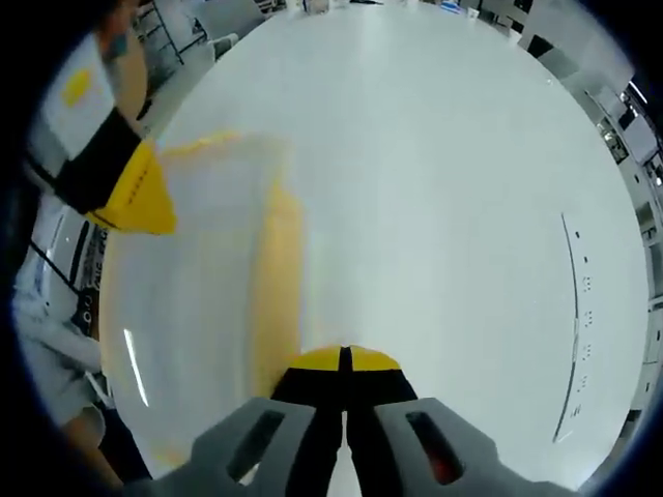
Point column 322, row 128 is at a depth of 20.0cm.
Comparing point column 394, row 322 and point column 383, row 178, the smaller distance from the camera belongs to point column 394, row 322.
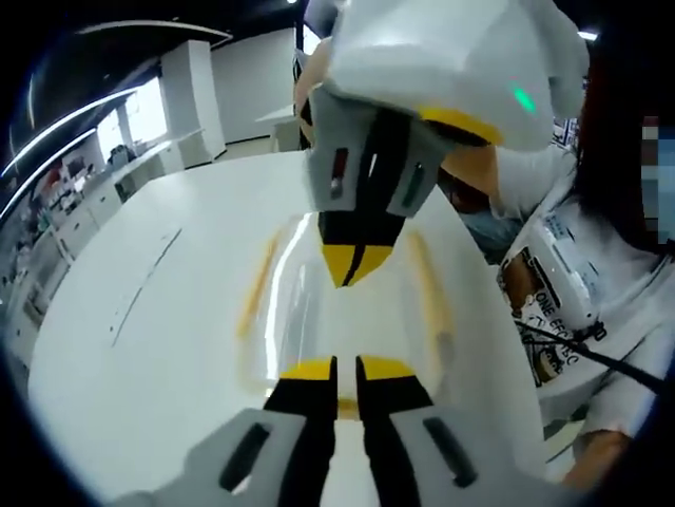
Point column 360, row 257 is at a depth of 14.2cm.
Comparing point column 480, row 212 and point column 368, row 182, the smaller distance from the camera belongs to point column 368, row 182.
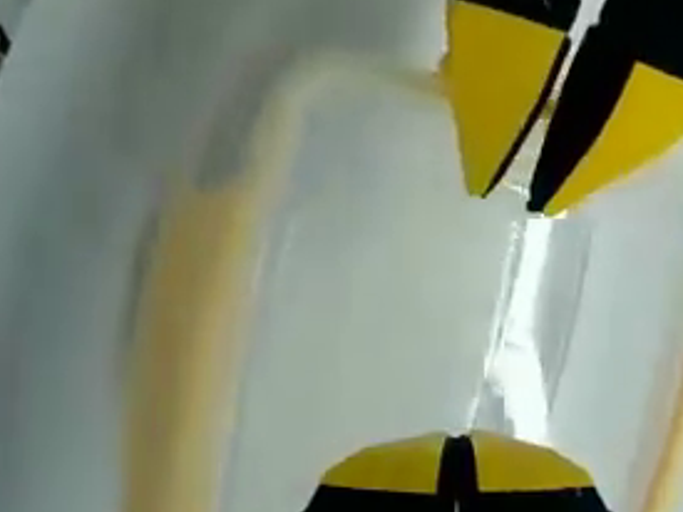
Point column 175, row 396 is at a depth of 19.0cm.
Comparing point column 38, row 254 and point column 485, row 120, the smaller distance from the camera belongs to point column 485, row 120.
